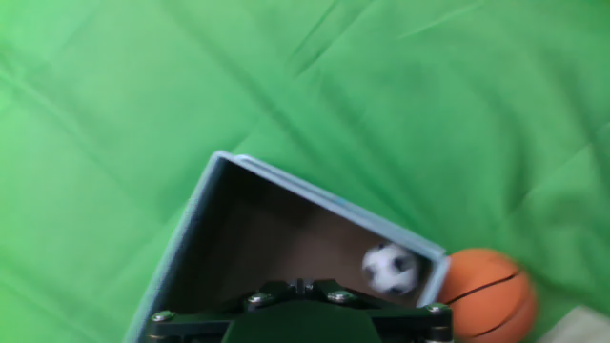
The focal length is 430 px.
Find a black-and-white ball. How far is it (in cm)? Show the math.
Pixel: (391, 267)
Opposite edges: (362, 269), (417, 269)
Size in the image = 417 - 362 = 55 px
True size ≈ 3.6 cm
Depth = focal length · true size / size in the image = 430 · 3.6 / 55 = 28.1 cm
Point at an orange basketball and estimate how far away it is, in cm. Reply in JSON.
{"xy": [488, 293], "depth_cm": 24.0}
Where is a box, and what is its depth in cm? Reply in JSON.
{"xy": [268, 229], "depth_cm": 32.0}
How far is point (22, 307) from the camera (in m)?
0.356
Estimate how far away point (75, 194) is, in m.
0.358
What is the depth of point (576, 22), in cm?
30.0
